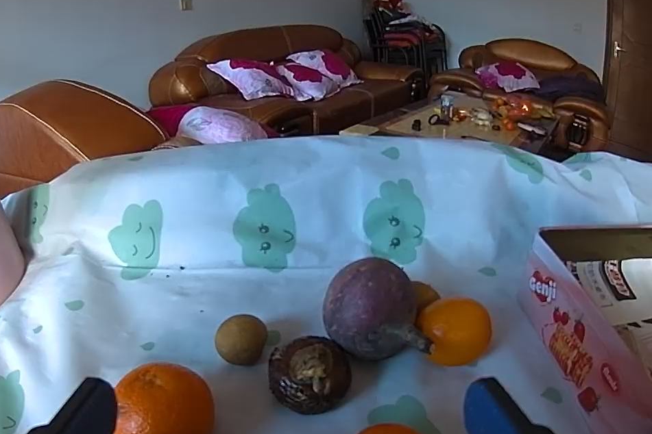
The width across the small brown longan works out to 26 mm.
Out of the cloud-print tablecloth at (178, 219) and the purple passion fruit, closest to the camera is the purple passion fruit.
The Euclidean distance from the small brown longan at (241, 339) to the cloud-print tablecloth measures 131 mm.
